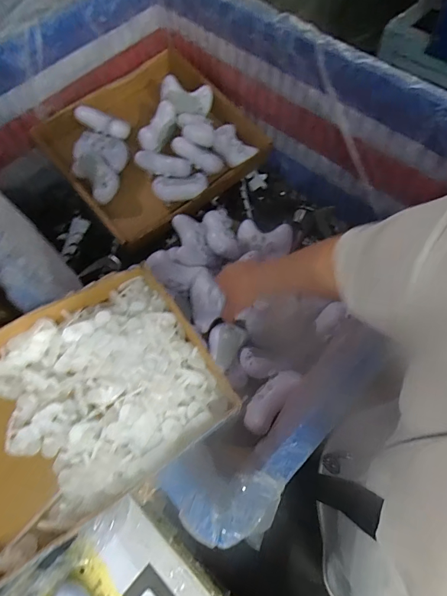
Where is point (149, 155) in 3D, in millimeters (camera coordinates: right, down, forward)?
(-153, -294, 725)

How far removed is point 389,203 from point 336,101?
20.9 centimetres

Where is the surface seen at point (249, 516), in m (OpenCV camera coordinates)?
(0.022, 0.180, 0.291)

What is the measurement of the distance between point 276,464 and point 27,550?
21.3 centimetres

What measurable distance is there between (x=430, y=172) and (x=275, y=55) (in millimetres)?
344

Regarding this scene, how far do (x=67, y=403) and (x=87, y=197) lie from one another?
1.626 ft

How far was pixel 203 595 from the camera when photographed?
35.0cm

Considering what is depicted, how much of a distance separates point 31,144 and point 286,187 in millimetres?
573

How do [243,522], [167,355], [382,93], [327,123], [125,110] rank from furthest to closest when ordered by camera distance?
[125,110] → [327,123] → [382,93] → [167,355] → [243,522]

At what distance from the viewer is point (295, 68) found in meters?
0.628

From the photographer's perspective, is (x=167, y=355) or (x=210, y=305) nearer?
(x=167, y=355)

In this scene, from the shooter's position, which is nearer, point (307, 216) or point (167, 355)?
point (167, 355)

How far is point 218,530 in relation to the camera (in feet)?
0.949

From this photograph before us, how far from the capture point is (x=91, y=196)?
0.706 meters

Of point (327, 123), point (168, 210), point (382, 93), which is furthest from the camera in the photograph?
point (168, 210)

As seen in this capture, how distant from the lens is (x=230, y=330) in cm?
59.3

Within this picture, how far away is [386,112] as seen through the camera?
0.554m

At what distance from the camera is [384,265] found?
0.291m

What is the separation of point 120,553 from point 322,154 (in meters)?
0.728

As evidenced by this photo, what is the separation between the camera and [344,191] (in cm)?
73.3

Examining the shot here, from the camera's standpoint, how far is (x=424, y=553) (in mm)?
160

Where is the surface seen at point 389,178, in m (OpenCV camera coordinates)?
(0.293, -0.211, 0.623)
